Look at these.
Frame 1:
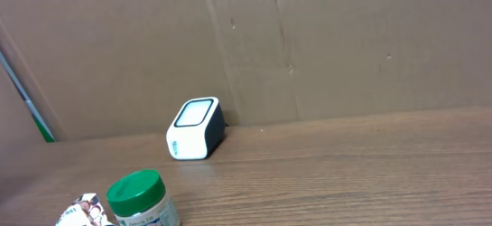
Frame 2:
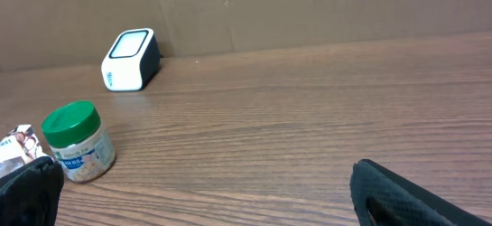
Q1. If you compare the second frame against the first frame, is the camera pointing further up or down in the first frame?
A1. Up.

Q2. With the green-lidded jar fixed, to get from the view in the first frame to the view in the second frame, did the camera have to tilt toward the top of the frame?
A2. No.

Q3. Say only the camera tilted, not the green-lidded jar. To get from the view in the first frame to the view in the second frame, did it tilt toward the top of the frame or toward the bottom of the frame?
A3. Toward the bottom of the frame.

